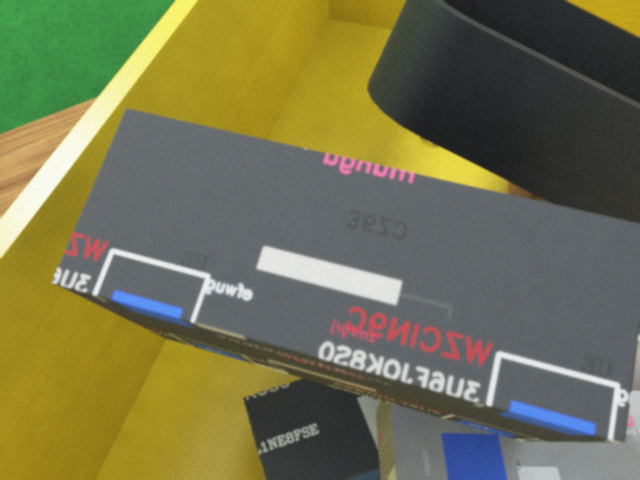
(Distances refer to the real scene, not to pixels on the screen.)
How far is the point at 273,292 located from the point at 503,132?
148 mm

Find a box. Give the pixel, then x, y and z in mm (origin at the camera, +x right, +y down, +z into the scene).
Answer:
(366,278), at (13, 11, 172)

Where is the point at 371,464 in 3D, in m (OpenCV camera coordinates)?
(0.024, 0.104, 0.279)

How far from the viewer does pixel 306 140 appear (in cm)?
49.4

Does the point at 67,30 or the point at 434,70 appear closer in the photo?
the point at 434,70

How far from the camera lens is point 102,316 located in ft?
0.98

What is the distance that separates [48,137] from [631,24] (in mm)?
505

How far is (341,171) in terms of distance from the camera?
0.601ft

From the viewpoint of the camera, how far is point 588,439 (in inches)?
6.68

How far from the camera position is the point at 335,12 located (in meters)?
0.59

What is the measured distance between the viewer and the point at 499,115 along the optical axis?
0.865 feet

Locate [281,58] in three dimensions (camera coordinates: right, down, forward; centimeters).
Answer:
(-3.1, -14.5, 48.0)

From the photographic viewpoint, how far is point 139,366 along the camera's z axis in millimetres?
353

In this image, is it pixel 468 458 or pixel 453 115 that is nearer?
pixel 468 458

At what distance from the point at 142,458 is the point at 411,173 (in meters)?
0.25

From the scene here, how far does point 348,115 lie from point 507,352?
0.38 metres

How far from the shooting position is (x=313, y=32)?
0.56 m

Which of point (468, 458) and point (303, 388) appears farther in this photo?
point (303, 388)
